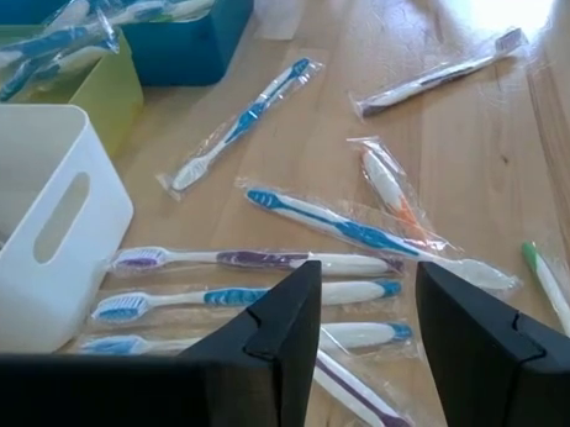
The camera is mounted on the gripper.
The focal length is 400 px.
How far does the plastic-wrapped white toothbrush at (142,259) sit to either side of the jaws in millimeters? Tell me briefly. Close to 133 mm to the left.
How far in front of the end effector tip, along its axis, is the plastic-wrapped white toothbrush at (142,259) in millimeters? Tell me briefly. I'd say 136 mm.
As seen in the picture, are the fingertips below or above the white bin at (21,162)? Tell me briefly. In the picture, the fingertips are below the white bin at (21,162).
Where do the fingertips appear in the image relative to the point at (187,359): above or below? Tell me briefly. The fingertips appear above the point at (187,359) in the image.
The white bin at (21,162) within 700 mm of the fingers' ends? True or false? true
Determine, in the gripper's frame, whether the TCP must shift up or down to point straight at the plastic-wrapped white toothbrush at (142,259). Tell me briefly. Shift down.
